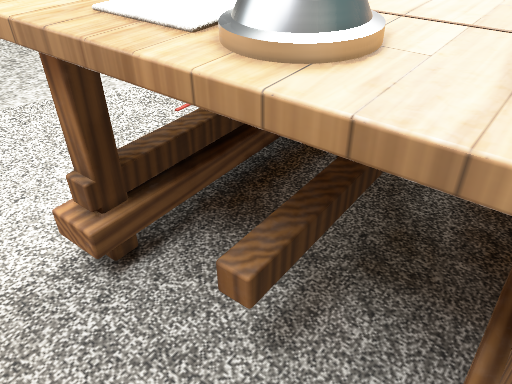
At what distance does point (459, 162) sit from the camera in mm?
449

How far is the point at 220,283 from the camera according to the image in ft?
3.260

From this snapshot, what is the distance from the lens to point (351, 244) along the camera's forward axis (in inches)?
57.84

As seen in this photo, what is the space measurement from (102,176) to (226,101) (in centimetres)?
74.6

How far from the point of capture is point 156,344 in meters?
1.162

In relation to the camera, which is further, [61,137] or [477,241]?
[61,137]

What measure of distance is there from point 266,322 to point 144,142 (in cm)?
67.4

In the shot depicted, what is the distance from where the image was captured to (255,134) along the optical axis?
5.596ft

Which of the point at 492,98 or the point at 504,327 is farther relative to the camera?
the point at 504,327

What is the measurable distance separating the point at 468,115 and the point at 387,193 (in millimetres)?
1235

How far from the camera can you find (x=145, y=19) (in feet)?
2.739

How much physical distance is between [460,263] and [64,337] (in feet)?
3.933

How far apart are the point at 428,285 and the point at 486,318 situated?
17.3 centimetres

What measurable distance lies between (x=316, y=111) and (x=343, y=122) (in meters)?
0.037

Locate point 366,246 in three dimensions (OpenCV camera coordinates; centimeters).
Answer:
(36.9, 18.2, 146.0)

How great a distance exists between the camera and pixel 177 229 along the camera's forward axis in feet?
5.060

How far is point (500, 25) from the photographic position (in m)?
0.798

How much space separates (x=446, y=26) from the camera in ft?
2.614

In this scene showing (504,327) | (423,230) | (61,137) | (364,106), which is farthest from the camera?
(61,137)

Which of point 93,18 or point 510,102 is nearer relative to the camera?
point 510,102

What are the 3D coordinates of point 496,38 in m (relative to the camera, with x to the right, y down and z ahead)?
(0.404, -0.258, 0.735)

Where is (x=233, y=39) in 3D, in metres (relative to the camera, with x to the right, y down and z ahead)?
(-0.035, -0.237, 0.679)

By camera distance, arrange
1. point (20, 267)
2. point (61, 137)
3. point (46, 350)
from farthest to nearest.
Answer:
point (61, 137), point (20, 267), point (46, 350)
